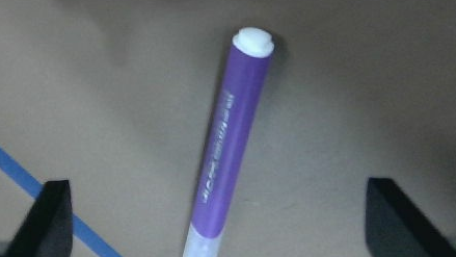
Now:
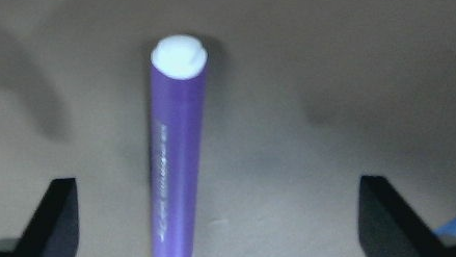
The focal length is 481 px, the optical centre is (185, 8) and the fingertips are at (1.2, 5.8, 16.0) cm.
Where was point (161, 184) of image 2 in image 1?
[217, 147]
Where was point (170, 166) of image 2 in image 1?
[227, 132]
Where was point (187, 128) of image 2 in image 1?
[248, 101]
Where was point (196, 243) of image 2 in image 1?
[231, 213]
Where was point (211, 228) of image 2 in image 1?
[243, 207]
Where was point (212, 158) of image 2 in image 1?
[257, 140]
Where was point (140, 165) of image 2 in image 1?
[199, 134]
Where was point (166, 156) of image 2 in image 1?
[227, 122]
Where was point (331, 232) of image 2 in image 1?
[345, 233]
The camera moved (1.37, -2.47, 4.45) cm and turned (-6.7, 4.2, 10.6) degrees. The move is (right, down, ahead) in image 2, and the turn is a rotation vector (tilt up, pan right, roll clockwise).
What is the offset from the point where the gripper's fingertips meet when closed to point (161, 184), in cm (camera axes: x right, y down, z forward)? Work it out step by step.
Same point in image 1: (217, 147)
Lens distortion: small
Without the rotation = (217, 147) rotated by (6.7, -4.2, -10.6) degrees = (201, 83)
Disparity in y = 83 - 184 = -101 px
Pixels from centre = 83 - 8 = 75 px
Depth = (focal length * move down - pixels from centre * move ahead) / disparity = (481 * (-2.47) - 75 * 4.45) / (-101) = (-1188.07 - 333.75) / (-101) = -1521.82 / (-101) = 15.1 cm
Right of the camera = (x - centre x) * depth / focal length = (161 - 185) * 15.1 / 481 = -0.8 cm
Down from the camera = (y - centre y) * depth / focal length = (184 - 8) * 15.1 / 481 = 5.5 cm
From the fingertips = (right, down, depth) - fingertips = (-0.8, 5.5, 15.1) - (1.2, 5.8, 16.0) = (-2.0, -0.3, -0.9) cm
If I closed now, would that point be between the fingertips? yes
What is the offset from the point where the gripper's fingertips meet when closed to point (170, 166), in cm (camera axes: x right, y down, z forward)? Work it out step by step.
Same point in image 1: (227, 132)
Lens distortion: small
Without the rotation = (227, 132) rotated by (6.7, -4.2, -10.6) degrees = (208, 67)
Disparity in y = 67 - 166 = -99 px
Pixels from centre = 67 - 8 = 59 px
Depth = (focal length * move down - pixels from centre * move ahead) / disparity = (481 * (-2.47) - 59 * 4.45) / (-99) = (-1188.07 - 262.55) / (-99) = -1450.62 / (-99) = 14.7 cm
Right of the camera = (x - centre x) * depth / focal length = (170 - 185) * 14.7 / 481 = -0.5 cm
Down from the camera = (y - centre y) * depth / focal length = (166 - 8) * 14.7 / 481 = 4.8 cm
From the fingertips = (right, down, depth) - fingertips = (-0.5, 4.8, 14.7) - (1.2, 5.8, 16.0) = (-1.7, -1.0, -1.3) cm
If I closed now, would that point be between the fingertips? maybe
